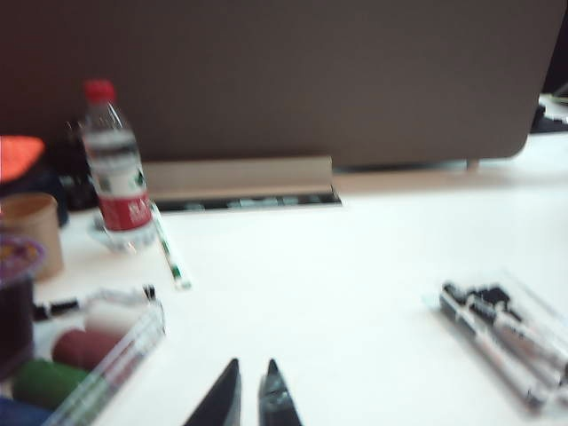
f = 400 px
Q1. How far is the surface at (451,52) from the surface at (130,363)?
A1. About 27.5 inches.

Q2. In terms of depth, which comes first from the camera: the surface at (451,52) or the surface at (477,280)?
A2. The surface at (477,280).

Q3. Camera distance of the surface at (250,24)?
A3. About 25.7 inches.

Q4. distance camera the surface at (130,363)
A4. About 14.4 inches.

